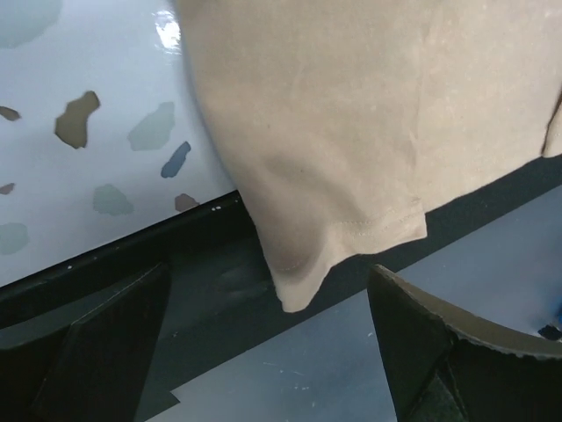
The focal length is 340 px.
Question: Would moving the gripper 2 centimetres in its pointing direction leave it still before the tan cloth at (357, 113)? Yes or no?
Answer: Yes.

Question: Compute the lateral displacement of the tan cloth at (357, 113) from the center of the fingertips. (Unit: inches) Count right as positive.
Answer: 1.6

